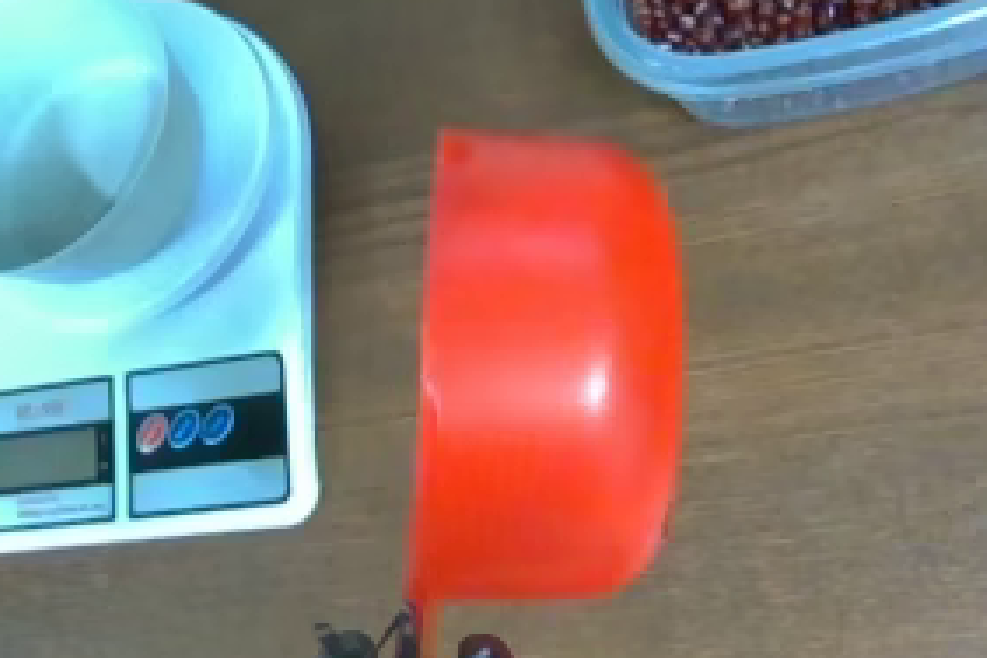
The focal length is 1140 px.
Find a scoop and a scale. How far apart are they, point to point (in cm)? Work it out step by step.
Scoop: pixel (558, 292), depth ≈ 9.5 cm
Scale: pixel (138, 365), depth ≈ 44.1 cm
Gap in the image plane ≈ 13.0 cm
Depth gap = 44.1 − 9.5 = 34.6 cm
Straight-line distance = √(gap in the image plane² + depth gap²) = √(13.0² + 34.6²) = 37.0 cm
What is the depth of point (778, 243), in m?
0.392
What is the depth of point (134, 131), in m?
0.452
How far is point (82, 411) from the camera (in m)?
0.445
